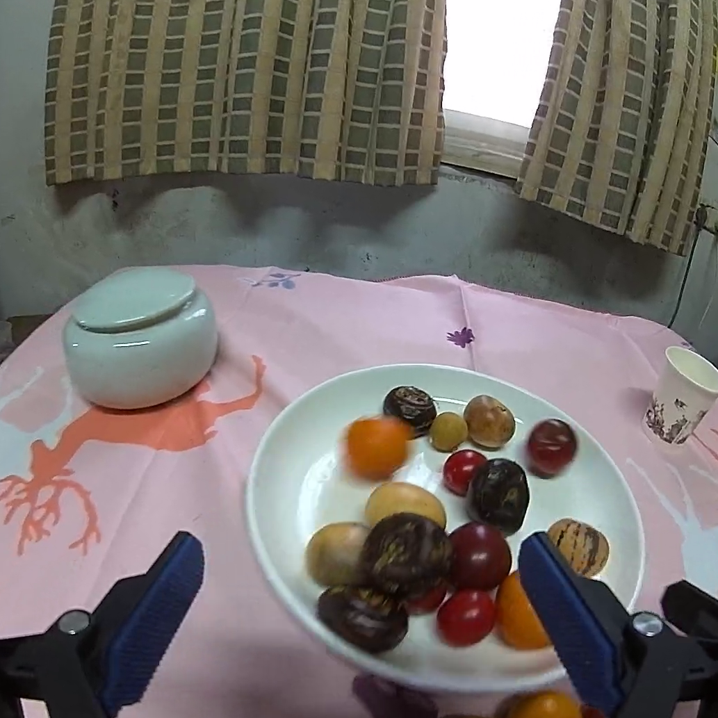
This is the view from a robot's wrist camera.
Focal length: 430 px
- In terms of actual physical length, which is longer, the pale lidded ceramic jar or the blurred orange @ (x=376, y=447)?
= pale lidded ceramic jar
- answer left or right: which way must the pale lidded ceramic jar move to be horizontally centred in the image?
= right
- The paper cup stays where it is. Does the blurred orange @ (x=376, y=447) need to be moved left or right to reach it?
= right
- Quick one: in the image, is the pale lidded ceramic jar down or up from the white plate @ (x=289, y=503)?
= up
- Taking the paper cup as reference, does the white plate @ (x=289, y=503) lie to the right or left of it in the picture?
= left
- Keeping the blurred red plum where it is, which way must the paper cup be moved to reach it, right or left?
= left
